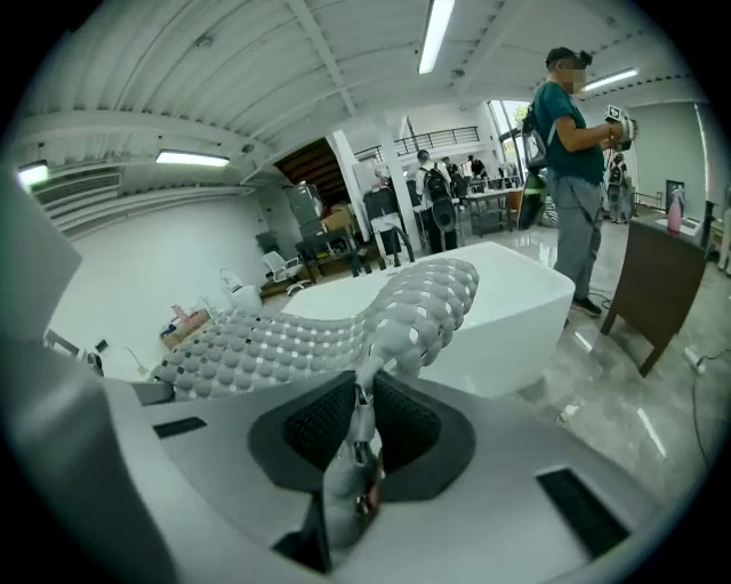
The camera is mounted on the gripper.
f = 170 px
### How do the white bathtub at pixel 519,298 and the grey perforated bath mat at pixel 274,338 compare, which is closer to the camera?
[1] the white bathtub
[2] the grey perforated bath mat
2

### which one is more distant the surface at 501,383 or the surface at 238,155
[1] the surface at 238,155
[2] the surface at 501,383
1

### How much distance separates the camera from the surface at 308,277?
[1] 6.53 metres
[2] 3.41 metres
2

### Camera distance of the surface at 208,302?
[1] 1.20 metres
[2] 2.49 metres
2

